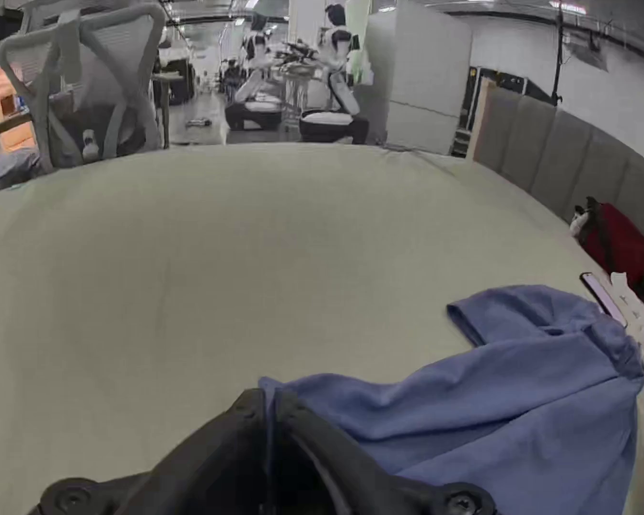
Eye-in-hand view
If you stretched a string from the surface at (163, 380) straight to the surface at (431, 77), how long would it be in cm? No need to be exact. Just the number. Answer: 342
Along the viewing direction, how far away is the surface at (163, 380) in cm? No need to be exact. Just the number. Answer: 18
Answer this for the image: the surface at (354, 187) closer to the camera than the surface at (402, 370)? Answer: nope
Could you check which is nearer to the camera, the surface at (134, 250) or the surface at (431, 77)? Answer: surface at (134, 250)
Which is closer to where the photo was taken from, the surface at (348, 106) or the surface at (188, 182)? Answer: surface at (188, 182)
How far is the surface at (134, 250) from the surface at (348, 106) in cm? No need to be exact. Just the number. Answer: 285
